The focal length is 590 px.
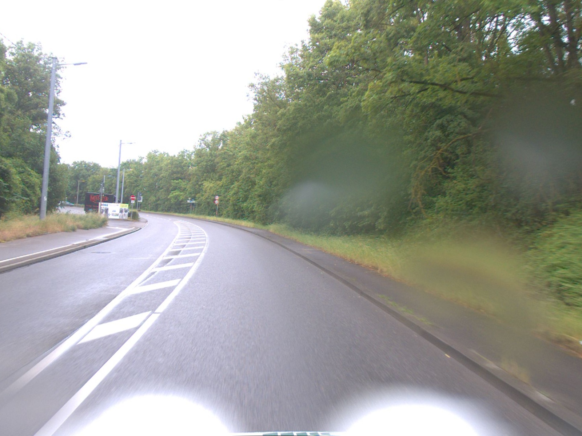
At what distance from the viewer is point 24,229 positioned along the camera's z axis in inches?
1018

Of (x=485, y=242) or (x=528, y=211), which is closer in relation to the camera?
(x=528, y=211)

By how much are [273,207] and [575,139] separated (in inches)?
1584

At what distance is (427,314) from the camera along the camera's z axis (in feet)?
29.1

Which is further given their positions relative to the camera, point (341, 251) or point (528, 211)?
point (341, 251)

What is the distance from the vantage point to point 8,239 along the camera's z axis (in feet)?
74.9

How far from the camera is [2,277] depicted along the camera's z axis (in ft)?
43.4

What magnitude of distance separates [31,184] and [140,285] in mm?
30137

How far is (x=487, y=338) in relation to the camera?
7.09 metres

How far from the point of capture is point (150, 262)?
18.2 metres

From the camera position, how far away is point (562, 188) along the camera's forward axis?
15.1m

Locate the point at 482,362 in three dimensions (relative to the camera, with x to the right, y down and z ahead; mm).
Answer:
(1958, 1409, 6049)

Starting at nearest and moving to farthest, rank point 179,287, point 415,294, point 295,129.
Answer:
point 415,294 < point 179,287 < point 295,129

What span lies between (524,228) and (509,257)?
3.87 ft

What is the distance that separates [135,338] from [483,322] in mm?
4734

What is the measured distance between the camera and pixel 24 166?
131 feet

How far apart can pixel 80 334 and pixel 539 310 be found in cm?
602

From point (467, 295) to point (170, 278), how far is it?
7.14 meters

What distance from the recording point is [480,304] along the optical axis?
9.58 metres

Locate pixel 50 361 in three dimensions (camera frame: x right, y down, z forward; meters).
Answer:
(-2.52, 1.44, 6.11)

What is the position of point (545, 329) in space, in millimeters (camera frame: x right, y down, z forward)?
(3183, 1336, 7438)

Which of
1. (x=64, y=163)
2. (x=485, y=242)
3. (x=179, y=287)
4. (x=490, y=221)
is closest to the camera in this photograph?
(x=179, y=287)

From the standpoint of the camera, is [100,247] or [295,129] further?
[295,129]
